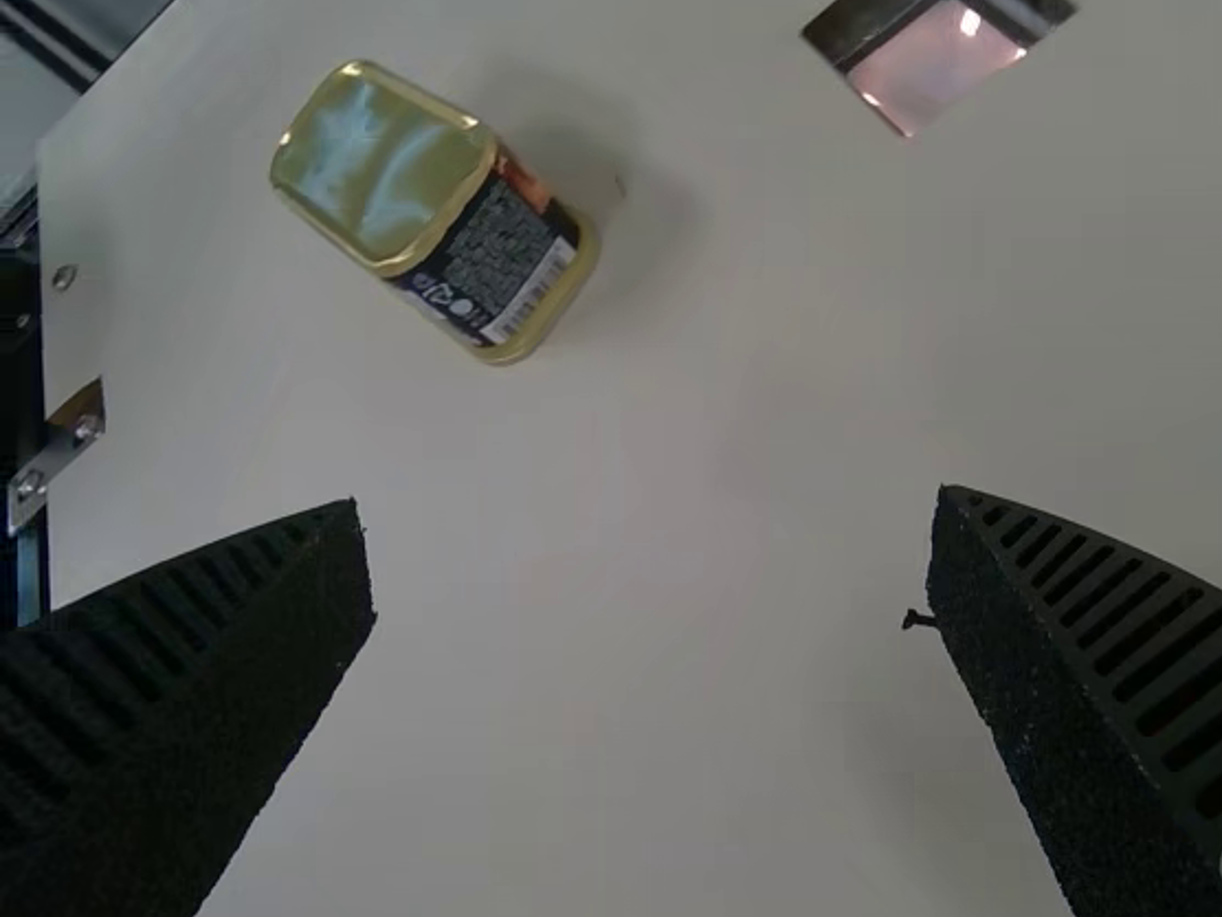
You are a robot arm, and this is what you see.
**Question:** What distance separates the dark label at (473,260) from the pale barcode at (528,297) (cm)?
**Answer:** 2.3 cm

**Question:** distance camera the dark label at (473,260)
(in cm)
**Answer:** 23.4 cm

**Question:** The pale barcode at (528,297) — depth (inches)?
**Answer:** 10.0 in

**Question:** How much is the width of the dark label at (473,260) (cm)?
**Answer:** 4.6 cm

